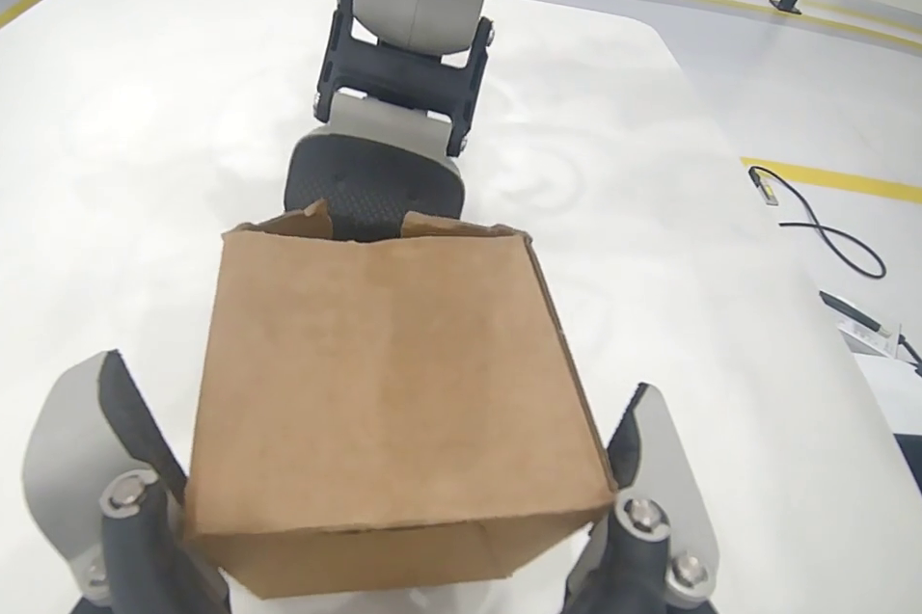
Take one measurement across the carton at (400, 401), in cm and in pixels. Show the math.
True span ≈ 8.0 cm
Endpoints: (197, 417), (582, 388)
Span in the image = sqrt((582 - 197)^2 + (417 - 388)^2) = 386 px
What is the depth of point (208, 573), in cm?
8.3
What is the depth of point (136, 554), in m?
0.07
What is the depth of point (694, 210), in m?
0.28
